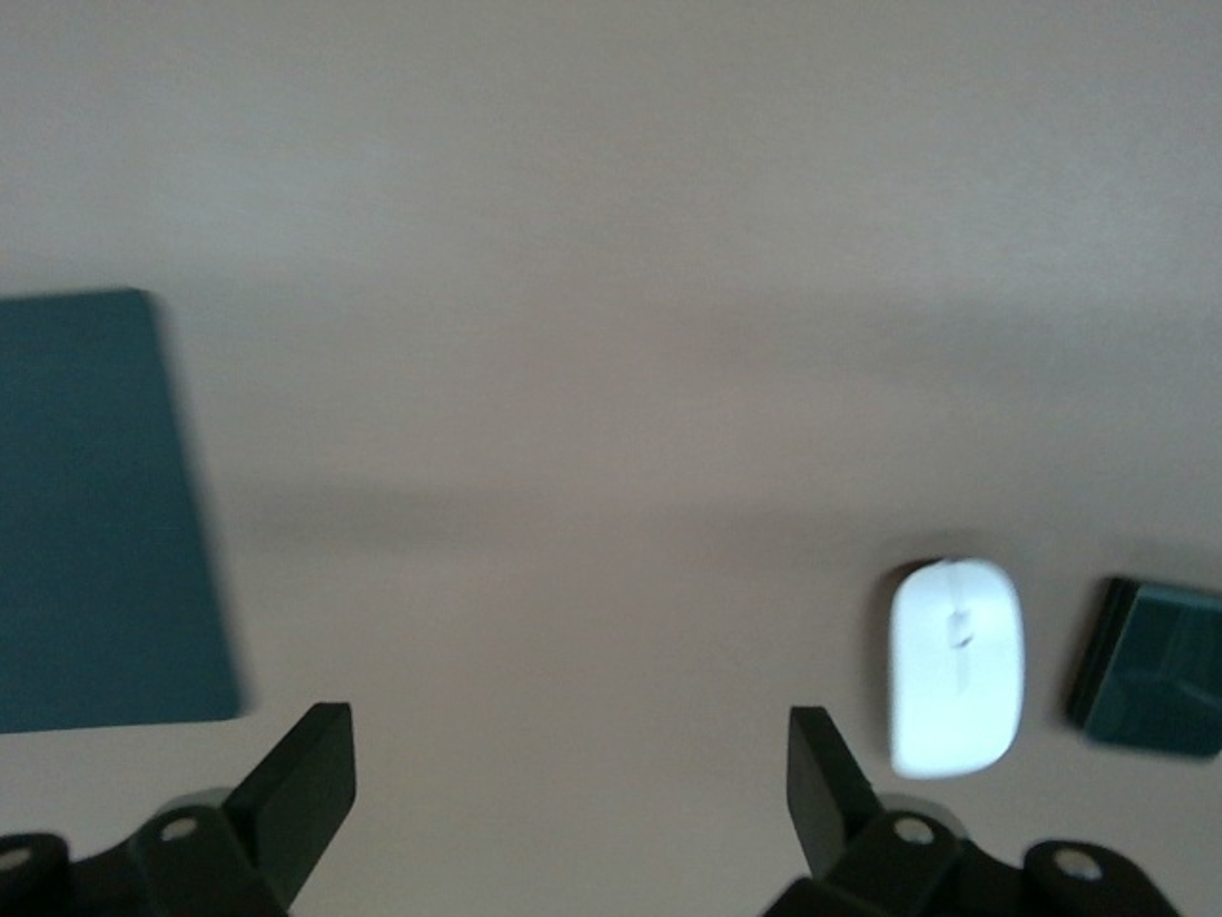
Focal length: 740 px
measured depth of the phone at (1146, 669) (centimetres) = 34.7
width (the mouse at (955, 665)) (centimetres) = 5.9
line length the phone at (1146, 669) to the mouse at (955, 665) (centimetres) = 10.1
